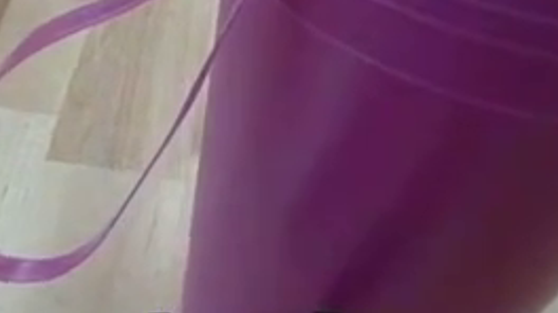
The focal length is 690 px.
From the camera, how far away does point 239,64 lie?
0.098 metres

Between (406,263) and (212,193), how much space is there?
36 mm

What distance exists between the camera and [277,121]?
0.317ft

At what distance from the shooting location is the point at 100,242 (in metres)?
0.182

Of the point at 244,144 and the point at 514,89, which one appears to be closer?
the point at 514,89

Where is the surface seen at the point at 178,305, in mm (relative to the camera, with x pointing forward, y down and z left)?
(175, 39, 26)

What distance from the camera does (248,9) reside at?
0.302 feet

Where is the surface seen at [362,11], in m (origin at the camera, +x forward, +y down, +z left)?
(0.081, -0.016, -0.009)

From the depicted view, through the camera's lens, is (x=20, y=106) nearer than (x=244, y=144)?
No

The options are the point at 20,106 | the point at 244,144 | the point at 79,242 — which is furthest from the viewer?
the point at 20,106

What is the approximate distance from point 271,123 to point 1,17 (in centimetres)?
18.4

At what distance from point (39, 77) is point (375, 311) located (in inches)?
6.25

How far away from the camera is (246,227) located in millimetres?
113

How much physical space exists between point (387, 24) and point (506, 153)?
0.022 meters

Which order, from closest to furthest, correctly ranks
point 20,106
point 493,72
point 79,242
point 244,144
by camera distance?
point 493,72 < point 244,144 < point 79,242 < point 20,106

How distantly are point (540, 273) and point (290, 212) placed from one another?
0.038 meters

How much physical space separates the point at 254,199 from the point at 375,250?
2.0 cm

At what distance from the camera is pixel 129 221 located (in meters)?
0.191

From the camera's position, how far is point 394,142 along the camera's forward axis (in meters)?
0.089

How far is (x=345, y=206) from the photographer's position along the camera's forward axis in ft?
0.324

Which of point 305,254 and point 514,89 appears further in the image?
point 305,254

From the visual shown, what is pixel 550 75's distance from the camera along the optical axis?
0.261ft

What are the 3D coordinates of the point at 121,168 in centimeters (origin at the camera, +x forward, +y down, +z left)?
(20.4, 0.4, 4.8)
